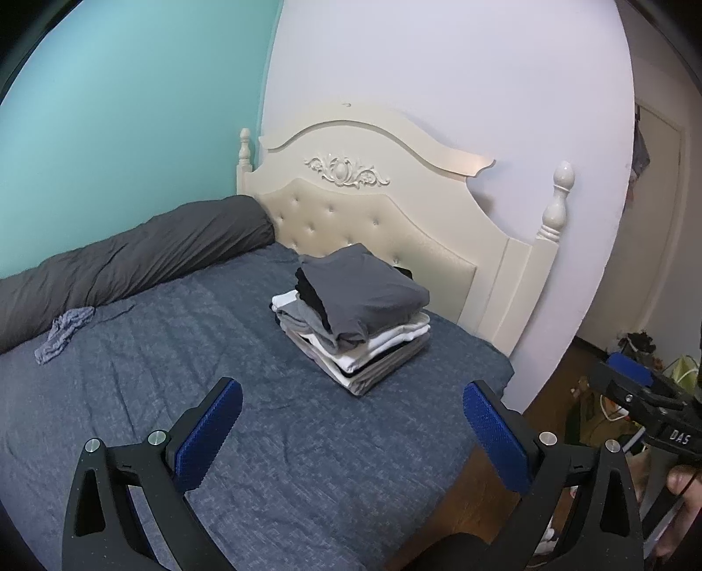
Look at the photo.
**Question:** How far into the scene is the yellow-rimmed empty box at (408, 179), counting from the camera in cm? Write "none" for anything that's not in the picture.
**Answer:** none

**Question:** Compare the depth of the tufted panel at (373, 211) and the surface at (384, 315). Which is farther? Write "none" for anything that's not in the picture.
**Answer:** The tufted panel at (373, 211)

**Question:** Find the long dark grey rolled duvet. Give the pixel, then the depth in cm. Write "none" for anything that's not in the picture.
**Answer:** (132, 259), 77.7 cm

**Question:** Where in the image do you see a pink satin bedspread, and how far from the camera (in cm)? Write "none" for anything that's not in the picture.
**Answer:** none

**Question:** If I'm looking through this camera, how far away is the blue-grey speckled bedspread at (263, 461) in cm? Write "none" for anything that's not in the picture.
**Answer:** 44.0 cm

